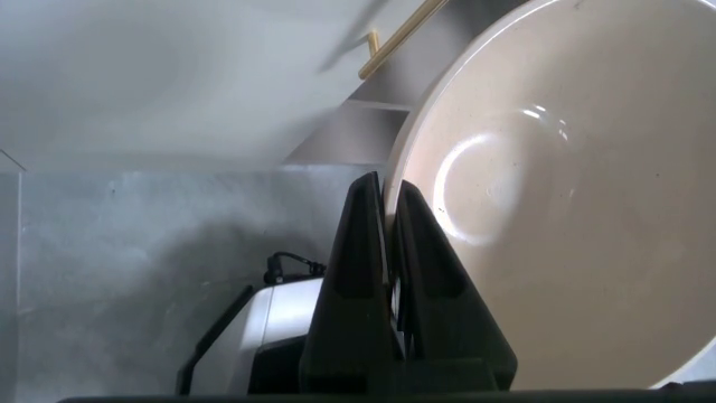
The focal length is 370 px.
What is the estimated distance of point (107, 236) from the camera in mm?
686

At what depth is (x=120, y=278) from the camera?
2.247ft

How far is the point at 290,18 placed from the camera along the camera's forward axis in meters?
0.289

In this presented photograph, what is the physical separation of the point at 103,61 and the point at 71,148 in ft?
0.808

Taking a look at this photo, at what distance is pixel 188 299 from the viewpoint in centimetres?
73.7

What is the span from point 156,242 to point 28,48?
507 mm

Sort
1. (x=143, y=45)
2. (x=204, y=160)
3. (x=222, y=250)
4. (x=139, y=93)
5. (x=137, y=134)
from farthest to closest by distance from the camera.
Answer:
(x=222, y=250), (x=204, y=160), (x=137, y=134), (x=139, y=93), (x=143, y=45)

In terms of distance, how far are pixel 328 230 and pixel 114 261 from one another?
0.458 metres

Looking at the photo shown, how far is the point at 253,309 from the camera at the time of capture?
1.876 ft

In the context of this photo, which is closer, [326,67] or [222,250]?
[326,67]

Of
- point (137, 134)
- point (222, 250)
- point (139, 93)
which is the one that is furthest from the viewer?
point (222, 250)

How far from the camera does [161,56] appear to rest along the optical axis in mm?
316

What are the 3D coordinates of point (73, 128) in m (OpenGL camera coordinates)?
(-0.338, 0.092, -0.428)

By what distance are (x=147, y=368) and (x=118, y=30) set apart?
0.638 m

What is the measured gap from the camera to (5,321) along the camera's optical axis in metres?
0.583

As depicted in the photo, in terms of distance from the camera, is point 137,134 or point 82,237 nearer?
point 137,134

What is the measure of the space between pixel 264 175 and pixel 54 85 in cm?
53.9

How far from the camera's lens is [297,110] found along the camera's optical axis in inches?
18.50

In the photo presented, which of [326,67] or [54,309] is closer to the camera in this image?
[326,67]

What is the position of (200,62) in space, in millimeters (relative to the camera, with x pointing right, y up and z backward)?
(-143, 131, -331)

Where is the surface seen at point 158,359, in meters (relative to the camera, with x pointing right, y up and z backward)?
(-0.382, -0.296, -0.694)

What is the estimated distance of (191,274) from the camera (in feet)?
2.456

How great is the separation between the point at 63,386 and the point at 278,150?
21.57 inches
